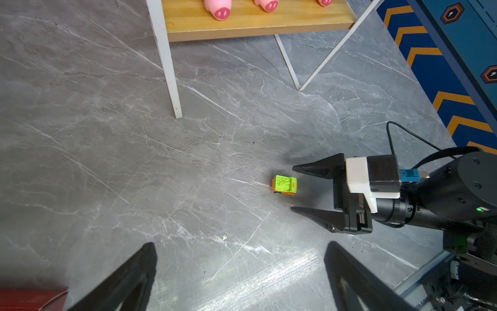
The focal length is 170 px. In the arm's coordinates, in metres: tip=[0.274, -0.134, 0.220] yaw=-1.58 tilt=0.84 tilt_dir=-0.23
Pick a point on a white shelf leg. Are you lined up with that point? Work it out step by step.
White shelf leg: pixel (171, 81)
Where the gripper would land, going straight down: (210, 230)
Error right in the image ≈ -0.069 m
Error up in the image ≈ 0.180 m
Image right, in the arm's axes = (cos(yaw), sin(yaw)) = (cos(-1.58), sin(-1.58)) = (-0.009, -1.000)
Image up, in the arm's axes = (-sin(yaw), cos(yaw)) = (1.000, -0.009)
Move = error right * image right + error up * image up = -0.069 * (-0.009, -1.000) + 0.180 * (1.000, -0.009) = (0.181, 0.067) m
New position = tip + move = (0.274, -0.134) + (0.181, 0.067) = (0.455, -0.067) m
Length of the move = sqrt(0.181^2 + 0.067^2) = 0.193 m
Lined up (within 0.02 m)? 0.193 >= 0.02, so no
